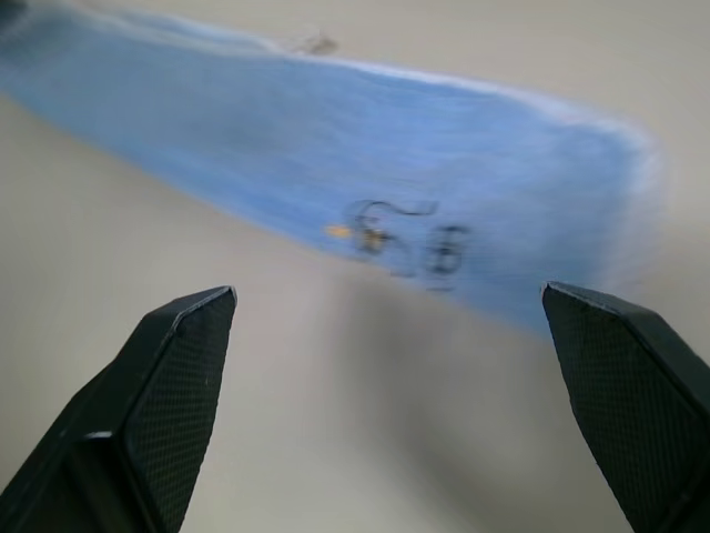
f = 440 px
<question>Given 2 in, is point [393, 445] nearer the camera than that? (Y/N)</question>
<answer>N</answer>
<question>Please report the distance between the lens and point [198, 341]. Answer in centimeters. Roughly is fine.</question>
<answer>The depth is 8 cm.</answer>
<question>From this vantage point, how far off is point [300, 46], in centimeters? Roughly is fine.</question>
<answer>It's about 27 cm away.</answer>
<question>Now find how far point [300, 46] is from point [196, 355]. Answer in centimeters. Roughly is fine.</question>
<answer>The distance is about 24 cm.</answer>
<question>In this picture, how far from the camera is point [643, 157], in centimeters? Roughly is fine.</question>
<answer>Depth: 16 cm.</answer>
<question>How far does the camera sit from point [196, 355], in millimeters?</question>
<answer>Depth: 78 mm.</answer>
